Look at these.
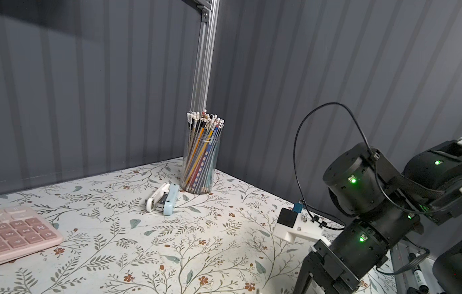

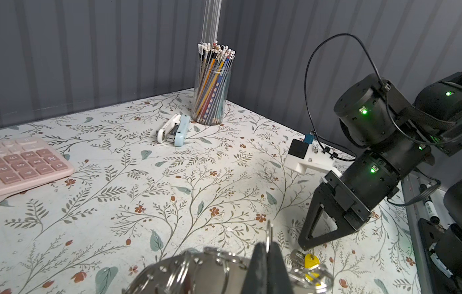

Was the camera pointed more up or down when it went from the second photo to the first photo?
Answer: up
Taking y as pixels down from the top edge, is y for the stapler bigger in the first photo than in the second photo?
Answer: yes
